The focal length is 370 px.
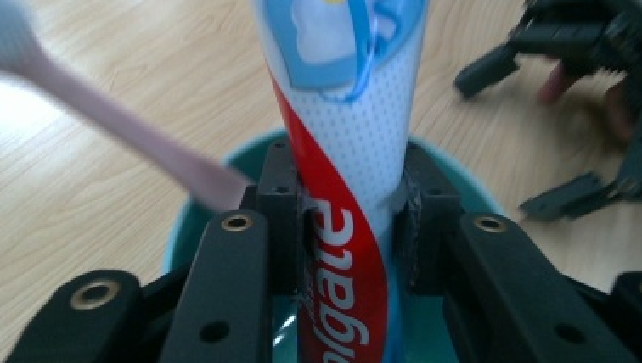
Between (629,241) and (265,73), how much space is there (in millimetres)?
250

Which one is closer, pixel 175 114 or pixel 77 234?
pixel 77 234

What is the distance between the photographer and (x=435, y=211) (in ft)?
0.258

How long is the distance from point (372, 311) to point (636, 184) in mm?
158

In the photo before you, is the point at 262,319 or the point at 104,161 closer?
the point at 262,319

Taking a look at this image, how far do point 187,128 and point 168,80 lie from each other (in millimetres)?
48

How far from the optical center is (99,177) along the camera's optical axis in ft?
0.704

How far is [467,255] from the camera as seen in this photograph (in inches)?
2.67

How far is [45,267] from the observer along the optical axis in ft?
0.610

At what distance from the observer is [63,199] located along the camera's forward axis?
8.12 inches

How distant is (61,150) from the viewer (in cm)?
22.4

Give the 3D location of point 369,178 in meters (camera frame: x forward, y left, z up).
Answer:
(0.078, -0.010, 0.001)

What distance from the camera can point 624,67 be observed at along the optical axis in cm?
19.2

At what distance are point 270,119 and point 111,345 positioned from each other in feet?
0.667

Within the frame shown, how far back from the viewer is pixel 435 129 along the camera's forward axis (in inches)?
9.65

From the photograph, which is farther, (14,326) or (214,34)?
(214,34)

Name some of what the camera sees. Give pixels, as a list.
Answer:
- teal cup (182, 231)
- pink handle (129, 129)

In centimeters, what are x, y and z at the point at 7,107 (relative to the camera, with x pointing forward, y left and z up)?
(23.9, 20.7, 4.9)
